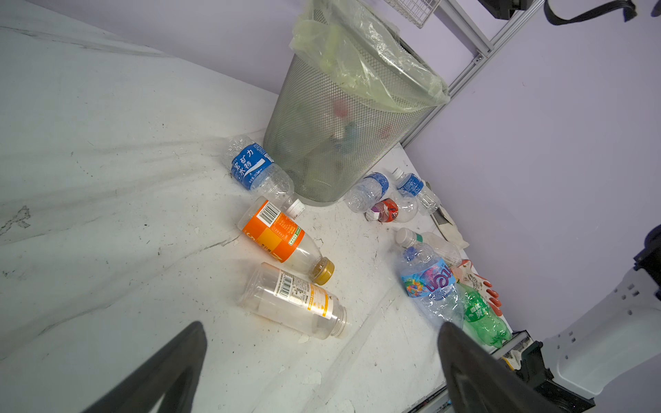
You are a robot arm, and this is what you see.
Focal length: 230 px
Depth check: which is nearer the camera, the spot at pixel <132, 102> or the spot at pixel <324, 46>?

spot at pixel <324, 46>

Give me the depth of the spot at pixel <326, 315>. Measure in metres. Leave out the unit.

0.307

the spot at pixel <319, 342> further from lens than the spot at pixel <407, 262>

No

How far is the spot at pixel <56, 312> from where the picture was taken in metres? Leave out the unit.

0.222

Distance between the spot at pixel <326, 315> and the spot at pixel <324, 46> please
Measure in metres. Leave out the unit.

0.321

